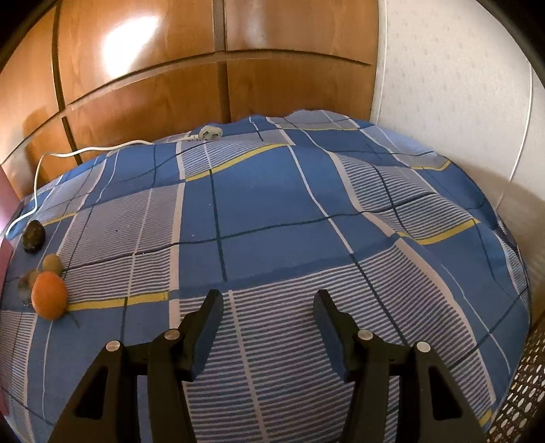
Q1. what is distance of point [382, 191] to the camera
I need it in cm. Tell me briefly.
A1. It's roughly 19.0 cm from the lens.

Q2. distance from camera to point [116, 211], in cm? Tell me briefly.
A2. Somewhere near 20.2 cm.

Q3. closest to cam between point [104, 293] and point [314, 204]? Tell me briefly.
A3. It's point [104, 293].

